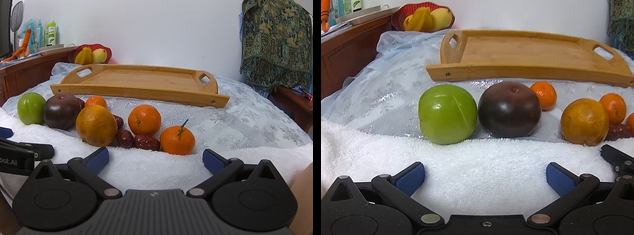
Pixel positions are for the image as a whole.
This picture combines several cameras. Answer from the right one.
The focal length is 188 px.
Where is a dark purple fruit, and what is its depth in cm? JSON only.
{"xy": [509, 109], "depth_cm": 17.4}
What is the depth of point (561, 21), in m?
0.698
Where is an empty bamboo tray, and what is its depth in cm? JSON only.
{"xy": [528, 51], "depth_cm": 36.3}
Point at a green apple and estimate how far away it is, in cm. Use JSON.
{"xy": [447, 114], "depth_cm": 15.5}
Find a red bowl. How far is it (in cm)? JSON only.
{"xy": [399, 18], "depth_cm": 51.9}
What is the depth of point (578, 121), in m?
0.163
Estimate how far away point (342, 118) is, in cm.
21.9
